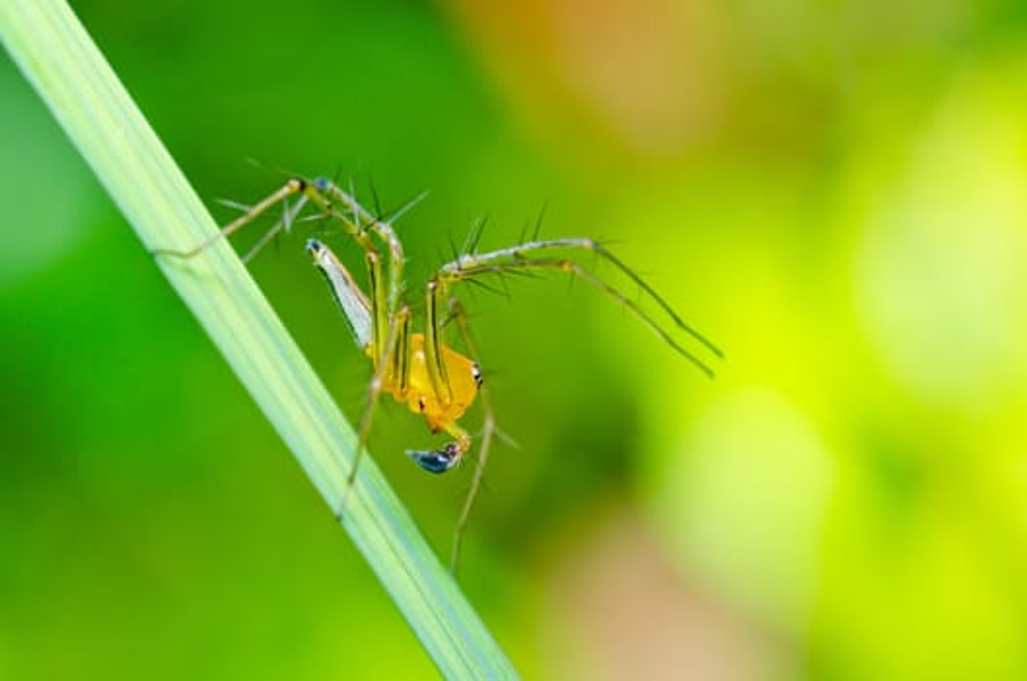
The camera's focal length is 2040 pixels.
How far from the camera would you say the spider is in cm? Reply in plain English.
The depth is 7.1 cm.

Figure out the length of the spider. Measure in cm. Reply in plain English.
It's about 2.0 cm long.

